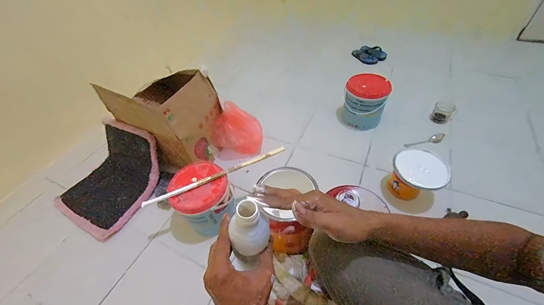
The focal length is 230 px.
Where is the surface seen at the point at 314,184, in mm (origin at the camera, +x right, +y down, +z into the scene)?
(122, 91, 664)

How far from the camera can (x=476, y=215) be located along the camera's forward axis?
85.7 centimetres

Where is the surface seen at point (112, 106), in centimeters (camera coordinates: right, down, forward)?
(-60.4, -17.3, 88.1)

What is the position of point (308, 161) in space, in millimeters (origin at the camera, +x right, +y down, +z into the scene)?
(174, 40, 1093)

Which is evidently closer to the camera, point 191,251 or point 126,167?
point 191,251

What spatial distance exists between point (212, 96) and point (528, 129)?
1.359 metres

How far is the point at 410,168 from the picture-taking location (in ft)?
2.594

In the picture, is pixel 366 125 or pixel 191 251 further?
pixel 366 125

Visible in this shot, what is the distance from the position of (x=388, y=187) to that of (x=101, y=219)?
3.635 ft

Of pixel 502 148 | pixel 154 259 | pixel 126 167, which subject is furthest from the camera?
pixel 502 148

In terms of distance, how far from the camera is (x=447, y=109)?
1100 mm

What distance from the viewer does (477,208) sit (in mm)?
854

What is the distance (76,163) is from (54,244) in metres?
0.376

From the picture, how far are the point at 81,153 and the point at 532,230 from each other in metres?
1.921

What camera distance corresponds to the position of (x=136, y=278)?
2.620 ft

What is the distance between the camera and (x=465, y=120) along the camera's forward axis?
1.142 m

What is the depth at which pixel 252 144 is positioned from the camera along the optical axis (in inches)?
41.96

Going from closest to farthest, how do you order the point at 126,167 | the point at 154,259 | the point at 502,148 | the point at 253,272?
the point at 253,272
the point at 154,259
the point at 126,167
the point at 502,148

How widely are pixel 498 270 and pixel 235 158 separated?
888 millimetres

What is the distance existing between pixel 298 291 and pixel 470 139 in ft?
3.701

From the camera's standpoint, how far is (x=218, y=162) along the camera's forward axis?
1.040 m

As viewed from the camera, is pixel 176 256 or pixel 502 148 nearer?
pixel 176 256

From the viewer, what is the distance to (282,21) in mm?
1020
